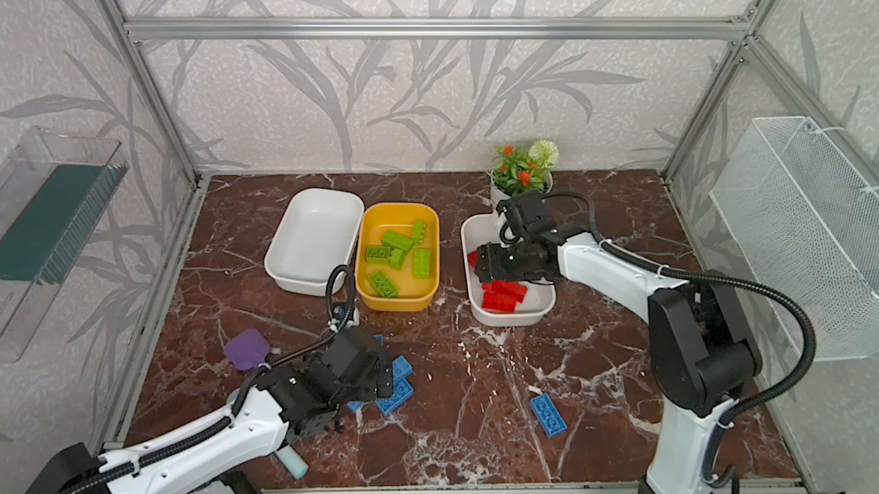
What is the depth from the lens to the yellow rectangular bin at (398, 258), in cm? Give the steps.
Actual size ≈ 17.4 cm
Edges: (357, 258), (440, 258)
Apparent size = 440 - 357 = 83 px
Focal length ≈ 500 px
Depth = focal length × actual size / apparent size = 500 × 17.4 / 83 = 104.8 cm
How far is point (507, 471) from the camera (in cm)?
80.8
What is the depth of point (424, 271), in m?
1.032
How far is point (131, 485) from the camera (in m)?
0.439
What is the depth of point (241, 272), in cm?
105.6
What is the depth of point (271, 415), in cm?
55.1
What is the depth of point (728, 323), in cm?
52.6
